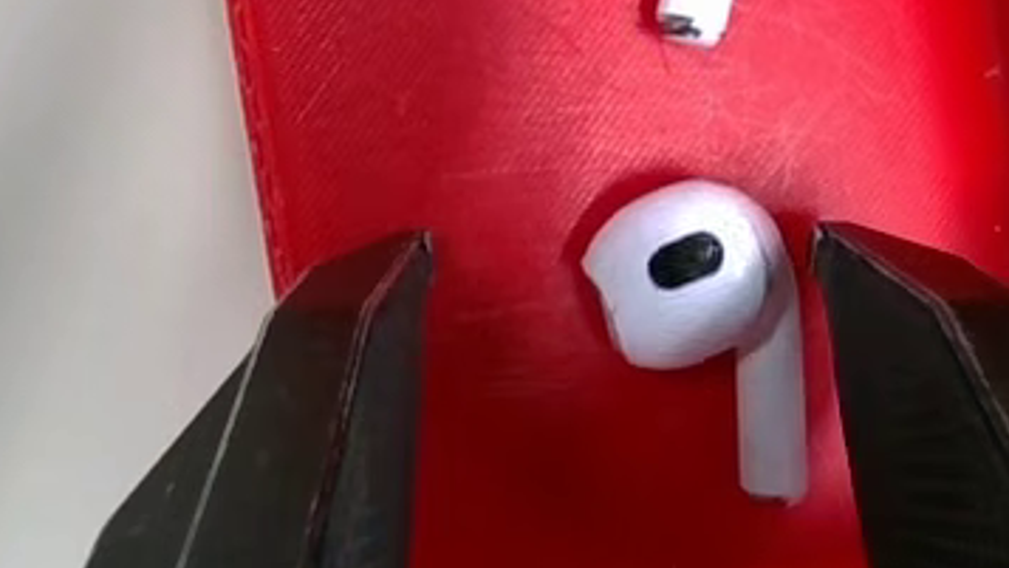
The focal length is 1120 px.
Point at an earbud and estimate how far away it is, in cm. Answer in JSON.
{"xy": [691, 272], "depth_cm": 10.1}
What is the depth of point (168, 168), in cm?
10.7
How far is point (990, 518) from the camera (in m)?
0.07
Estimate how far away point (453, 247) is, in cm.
10.5
